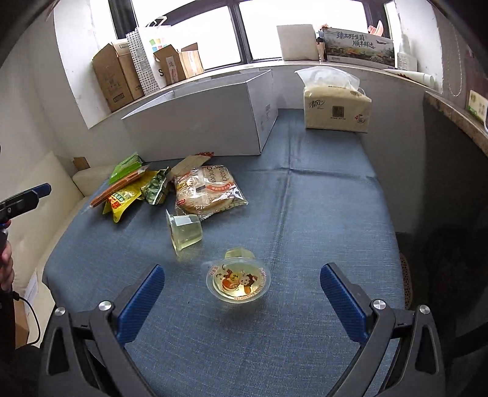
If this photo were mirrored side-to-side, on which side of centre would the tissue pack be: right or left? Left
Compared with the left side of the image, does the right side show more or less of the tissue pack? More
